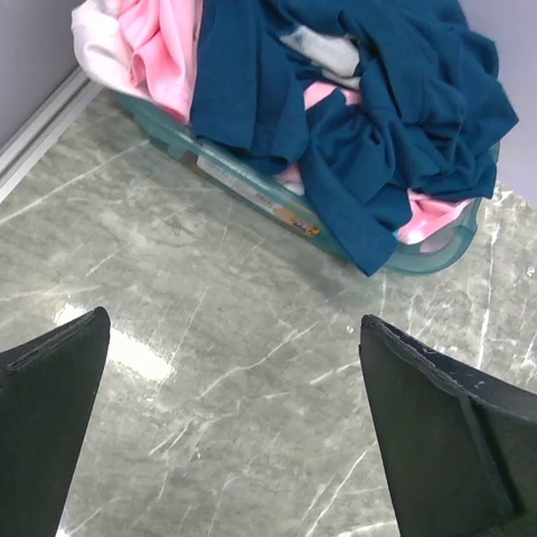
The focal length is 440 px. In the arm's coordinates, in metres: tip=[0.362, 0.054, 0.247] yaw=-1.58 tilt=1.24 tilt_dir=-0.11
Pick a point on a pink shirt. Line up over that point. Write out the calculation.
Pink shirt: at (162, 50)
Going straight down, the gripper lands at: (158, 382)
Gap right in the image: about -0.030 m
Gap up in the image: about 0.217 m
Image right, in the arm's axes = (cos(yaw), sin(yaw)) = (cos(-1.58), sin(-1.58)) = (-0.009, -1.000)
Image up, in the arm's axes = (-sin(yaw), cos(yaw)) = (1.000, -0.009)
Move = gap right * image right + gap up * image up = -0.030 * (-0.009, -1.000) + 0.217 * (1.000, -0.009) = (0.217, 0.028) m
Goal = tip + move = (0.362, 0.054) + (0.217, 0.028) = (0.579, 0.082) m
Distance to move = sqrt(0.217^2 + 0.028^2) = 0.219 m
Lined up to begin with (within 0.02 m)? 0.219 >= 0.02, so no
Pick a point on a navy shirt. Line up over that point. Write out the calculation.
Navy shirt: at (375, 101)
Going straight down, the gripper lands at: (158, 382)
Gap right in the image: about 0.131 m
Gap up in the image: about 0.203 m
Image right, in the arm's axes = (cos(yaw), sin(yaw)) = (cos(-1.58), sin(-1.58)) = (-0.009, -1.000)
Image up, in the arm's axes = (-sin(yaw), cos(yaw)) = (1.000, -0.009)
Move = gap right * image right + gap up * image up = 0.131 * (-0.009, -1.000) + 0.203 * (1.000, -0.009) = (0.202, -0.133) m
Goal = tip + move = (0.362, 0.054) + (0.202, -0.133) = (0.564, -0.079) m
Distance to move = sqrt(0.202^2 + (-0.133)^2) = 0.242 m
Lined up to begin with (within 0.02 m)? 0.242 >= 0.02, so no
